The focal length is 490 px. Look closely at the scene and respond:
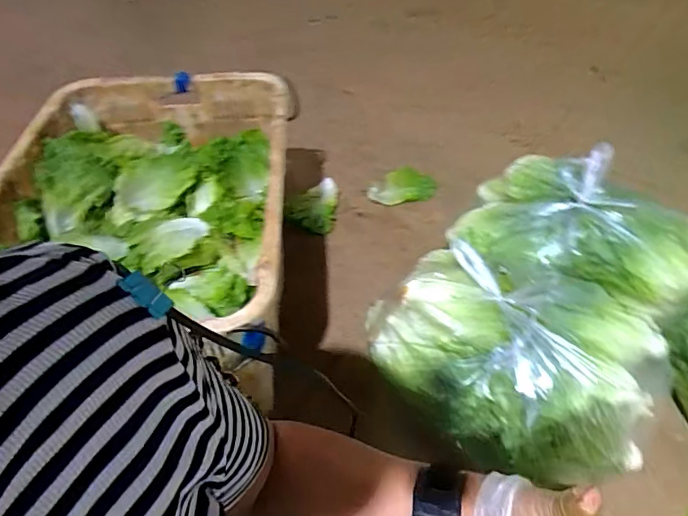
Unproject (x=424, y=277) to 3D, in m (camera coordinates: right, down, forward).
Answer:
(0.127, 0.031, 0.770)

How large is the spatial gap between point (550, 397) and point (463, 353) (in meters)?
0.131

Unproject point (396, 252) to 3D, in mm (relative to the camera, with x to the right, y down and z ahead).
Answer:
(125, -13, 1169)

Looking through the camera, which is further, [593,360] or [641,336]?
[641,336]

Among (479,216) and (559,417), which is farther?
(479,216)

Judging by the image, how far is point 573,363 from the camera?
684 mm

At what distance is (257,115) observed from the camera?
1.061m

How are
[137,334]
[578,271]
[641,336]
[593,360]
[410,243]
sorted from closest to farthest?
[137,334] < [593,360] < [641,336] < [578,271] < [410,243]

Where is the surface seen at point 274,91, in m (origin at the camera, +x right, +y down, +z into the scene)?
(-0.142, -0.340, 0.998)

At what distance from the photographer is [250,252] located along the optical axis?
2.809 feet

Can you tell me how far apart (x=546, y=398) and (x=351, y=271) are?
0.529m

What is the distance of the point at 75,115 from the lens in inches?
38.93

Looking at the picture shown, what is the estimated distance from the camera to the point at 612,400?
26.52 inches

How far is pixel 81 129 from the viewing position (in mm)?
1006

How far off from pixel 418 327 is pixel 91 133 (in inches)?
29.05

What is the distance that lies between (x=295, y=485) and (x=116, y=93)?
37.27 inches

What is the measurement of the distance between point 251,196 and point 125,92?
1.227 feet

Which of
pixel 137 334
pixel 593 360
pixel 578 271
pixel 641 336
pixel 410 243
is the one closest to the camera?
pixel 137 334

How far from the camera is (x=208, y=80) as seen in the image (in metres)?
1.029

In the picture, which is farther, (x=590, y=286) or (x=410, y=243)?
(x=410, y=243)

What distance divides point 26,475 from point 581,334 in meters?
0.739

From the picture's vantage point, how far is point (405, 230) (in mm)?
1225

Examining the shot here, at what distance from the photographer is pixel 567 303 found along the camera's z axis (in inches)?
29.37
